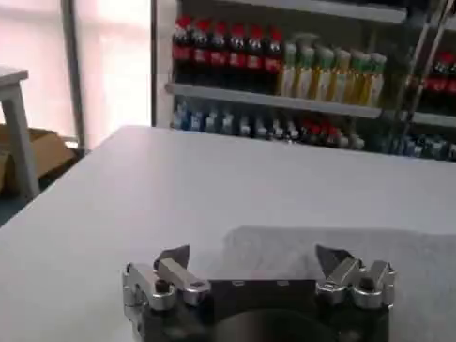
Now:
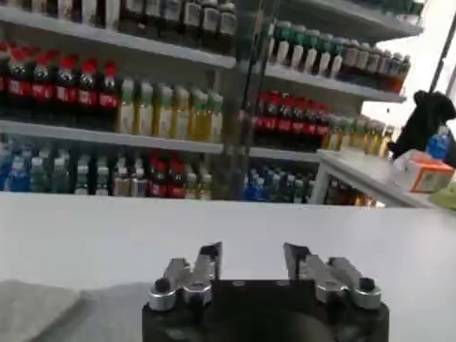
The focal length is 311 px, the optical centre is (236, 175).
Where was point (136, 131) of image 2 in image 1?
[295, 93]
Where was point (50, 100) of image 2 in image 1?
[224, 65]
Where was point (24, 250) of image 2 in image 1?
[287, 181]
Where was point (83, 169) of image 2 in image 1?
[245, 129]
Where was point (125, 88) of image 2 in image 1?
[288, 52]
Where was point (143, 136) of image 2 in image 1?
[300, 99]
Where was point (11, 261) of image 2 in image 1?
[284, 188]
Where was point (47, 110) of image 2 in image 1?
[221, 75]
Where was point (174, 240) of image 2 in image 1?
[401, 188]
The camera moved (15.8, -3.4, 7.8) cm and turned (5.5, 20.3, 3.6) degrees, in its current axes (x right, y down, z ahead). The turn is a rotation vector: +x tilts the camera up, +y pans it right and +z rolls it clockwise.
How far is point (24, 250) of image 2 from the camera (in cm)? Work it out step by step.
In image 1: (287, 181)
Lens distortion: small
Without the rotation = (287, 181) rotated by (-5.5, -20.3, -3.6) degrees = (177, 212)
Shift in x = 177 - 24 = 153 px
Pixels from centre = 177 - 236 = -59 px
Depth = (focal length * move right - pixels from centre * move ahead) / shift = (311 * 15.8 - (-59) * 7.8) / 153 = (4913.8 - (-460.2)) / 153 = 5374 / 153 = 35.1 cm
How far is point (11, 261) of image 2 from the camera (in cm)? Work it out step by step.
In image 1: (284, 188)
Lens distortion: small
Without the rotation = (284, 188) rotated by (-5.5, -20.3, -3.6) degrees = (174, 219)
Shift in x = 174 - 11 = 163 px
Pixels from centre = 174 - 236 = -62 px
Depth = (focal length * move right - pixels from centre * move ahead) / shift = (311 * 15.8 - (-62) * 7.8) / 163 = (4913.8 - (-483.6)) / 163 = 5397.4 / 163 = 33.1 cm
